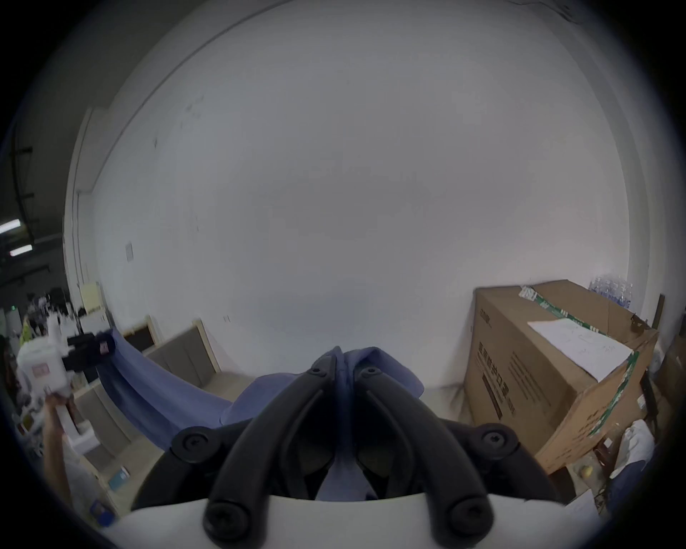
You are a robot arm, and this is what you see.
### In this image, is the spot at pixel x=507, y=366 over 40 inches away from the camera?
No

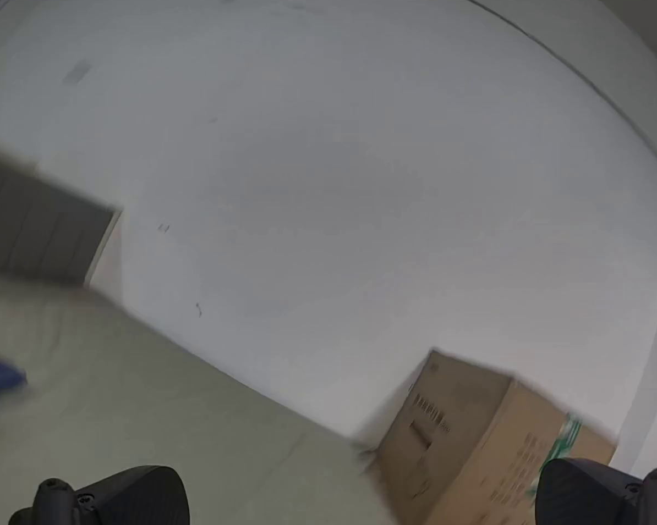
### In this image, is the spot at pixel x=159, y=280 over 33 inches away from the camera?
Yes

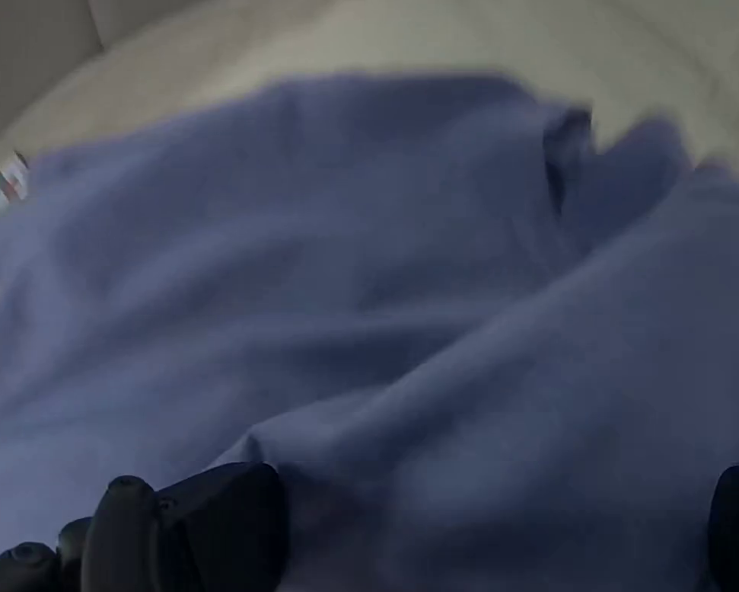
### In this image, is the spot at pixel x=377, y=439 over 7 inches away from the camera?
No

